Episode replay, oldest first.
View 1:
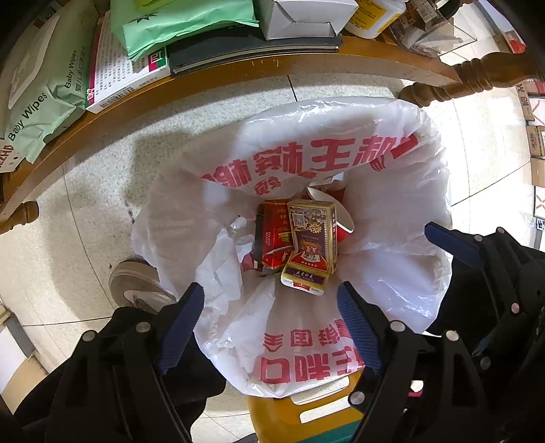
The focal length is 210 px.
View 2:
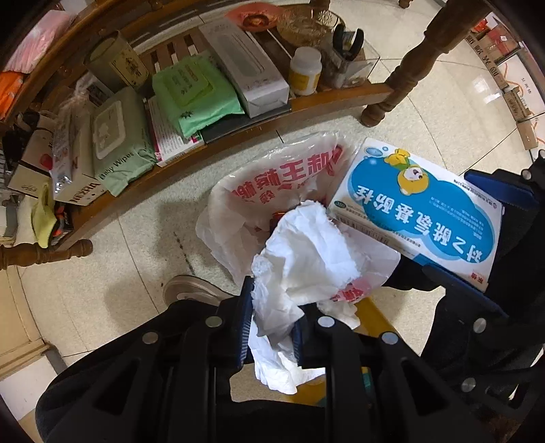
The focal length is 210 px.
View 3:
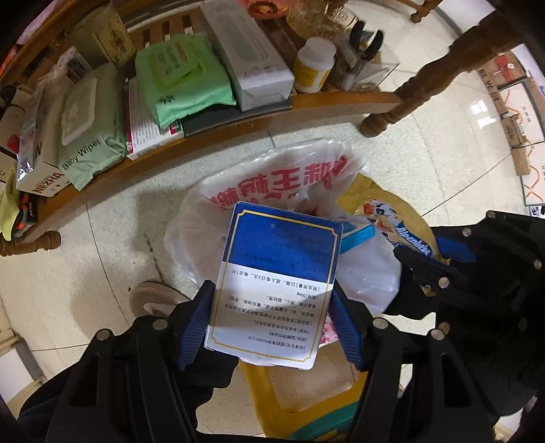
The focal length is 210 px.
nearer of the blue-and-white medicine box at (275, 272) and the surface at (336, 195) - The blue-and-white medicine box at (275, 272)
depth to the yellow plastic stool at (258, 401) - 288 mm
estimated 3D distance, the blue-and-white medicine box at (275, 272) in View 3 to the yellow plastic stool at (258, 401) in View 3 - 347 mm
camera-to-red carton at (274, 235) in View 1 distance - 264 mm
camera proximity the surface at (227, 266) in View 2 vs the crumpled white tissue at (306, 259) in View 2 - The crumpled white tissue at (306, 259) in View 2
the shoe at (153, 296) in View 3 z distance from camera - 351 mm
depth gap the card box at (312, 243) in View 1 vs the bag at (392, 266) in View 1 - 54 mm
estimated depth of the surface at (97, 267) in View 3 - 383 mm
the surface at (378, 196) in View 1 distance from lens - 201 mm
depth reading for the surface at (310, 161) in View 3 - 226 mm
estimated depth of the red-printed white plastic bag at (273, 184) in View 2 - 294 mm
